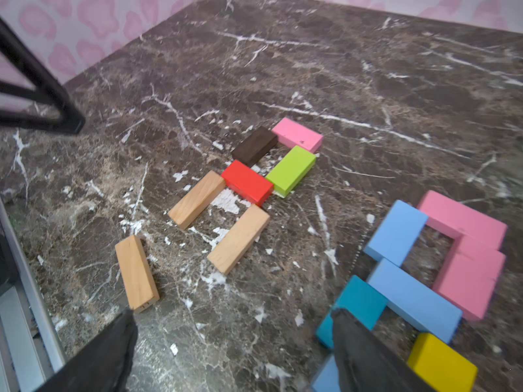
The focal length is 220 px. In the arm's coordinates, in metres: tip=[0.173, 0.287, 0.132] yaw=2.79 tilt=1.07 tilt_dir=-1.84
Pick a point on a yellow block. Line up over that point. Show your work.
Yellow block: at (441, 366)
Going straight down, the gripper lands at: (255, 340)
Offset right in the image ~ 0.133 m
Offset up in the image ~ -0.016 m
Image right, in the arm's axes = (cos(yaw), sin(yaw)) = (cos(2.79), sin(2.79)) = (-0.939, 0.344)
Image up, in the arm's axes = (-sin(yaw), cos(yaw)) = (-0.344, -0.939)
Move = offset right * image right + offset up * image up = 0.133 * (-0.939, 0.344) + (-0.016) * (-0.344, -0.939) = (-0.119, 0.061) m
Target = tip + move = (0.173, 0.287) + (-0.119, 0.061) = (0.054, 0.348) m
Distance to move = sqrt((-0.119)**2 + 0.061**2) = 0.134 m
Lined up to begin with (within 0.02 m)? 0.134 >= 0.02, so no
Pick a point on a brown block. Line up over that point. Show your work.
Brown block: at (194, 202)
Going straight down, the gripper lands at: (255, 340)
Offset right in the image ~ -0.064 m
Offset up in the image ~ 0.130 m
Image right, in the arm's axes = (cos(yaw), sin(yaw)) = (cos(2.79), sin(2.79)) = (-0.939, 0.344)
Image up, in the arm's axes = (-sin(yaw), cos(yaw)) = (-0.344, -0.939)
Move = offset right * image right + offset up * image up = -0.064 * (-0.939, 0.344) + 0.130 * (-0.344, -0.939) = (0.015, -0.144) m
Target = tip + move = (0.173, 0.287) + (0.015, -0.144) = (0.188, 0.143) m
Distance to move = sqrt(0.015**2 + (-0.144)**2) = 0.145 m
Lined up to begin with (within 0.02 m)? 0.145 >= 0.02, so no
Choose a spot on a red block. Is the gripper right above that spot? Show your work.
Red block: at (244, 181)
Going straight down, the gripper lands at: (255, 340)
Offset right in the image ~ -0.003 m
Offset up in the image ~ 0.150 m
Image right, in the arm's axes = (cos(yaw), sin(yaw)) = (cos(2.79), sin(2.79)) = (-0.939, 0.344)
Image up, in the arm's axes = (-sin(yaw), cos(yaw)) = (-0.344, -0.939)
Move = offset right * image right + offset up * image up = -0.003 * (-0.939, 0.344) + 0.150 * (-0.344, -0.939) = (-0.049, -0.142) m
Target = tip + move = (0.173, 0.287) + (-0.049, -0.142) = (0.124, 0.145) m
Distance to move = sqrt((-0.049)**2 + (-0.142)**2) = 0.150 m
Lined up (within 0.02 m)? 0.150 >= 0.02, so no
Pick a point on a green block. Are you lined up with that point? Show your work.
Green block: at (292, 168)
Going straight down, the gripper lands at: (255, 340)
Offset right in the image ~ 0.054 m
Offset up in the image ~ 0.164 m
Image right, in the arm's axes = (cos(yaw), sin(yaw)) = (cos(2.79), sin(2.79)) = (-0.939, 0.344)
Image up, in the arm's axes = (-sin(yaw), cos(yaw)) = (-0.344, -0.939)
Move = offset right * image right + offset up * image up = 0.054 * (-0.939, 0.344) + 0.164 * (-0.344, -0.939) = (-0.107, -0.135) m
Target = tip + move = (0.173, 0.287) + (-0.107, -0.135) = (0.066, 0.152) m
Distance to move = sqrt((-0.107)**2 + (-0.135)**2) = 0.172 m
Lined up (within 0.02 m)? 0.172 >= 0.02, so no
